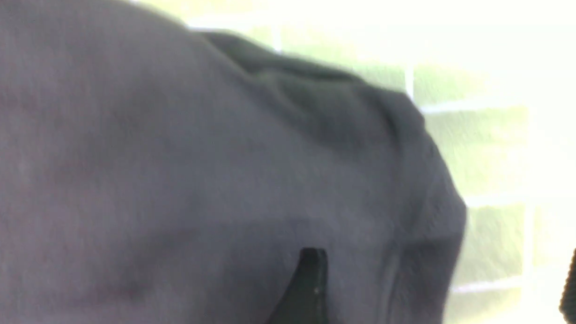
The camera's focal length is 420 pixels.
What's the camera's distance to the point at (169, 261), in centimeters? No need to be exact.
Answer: 15 centimeters.
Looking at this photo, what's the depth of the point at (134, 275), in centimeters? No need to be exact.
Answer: 15 centimeters.
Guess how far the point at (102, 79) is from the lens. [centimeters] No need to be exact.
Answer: 14 centimeters.
